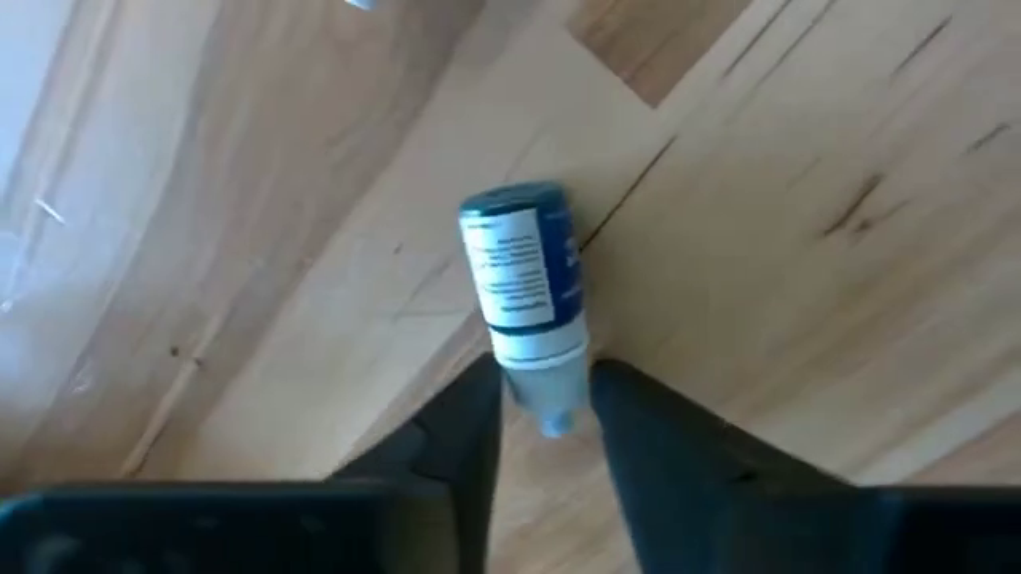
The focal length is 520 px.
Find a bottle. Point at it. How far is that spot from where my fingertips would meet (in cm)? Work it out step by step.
Where the fingertips would meet: at (561, 381), depth ≈ 11.0 cm
Bottle: at (516, 217), depth ≈ 7.4 cm
Ahead = object depth − fingertip depth = 7.4 − 11.0 = -3.6 cm
Right of the fingertips ≈ -1.0 cm
Down from the fingertips ≈ -3.0 cm
Straight-line distance = √(ahead² + right² + down²) = √((-3.6)² + (-1.0)² + (-3.0)²) = 4.8 cm
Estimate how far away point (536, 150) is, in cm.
8.3
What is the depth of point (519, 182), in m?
0.085
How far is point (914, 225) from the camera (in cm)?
7.5
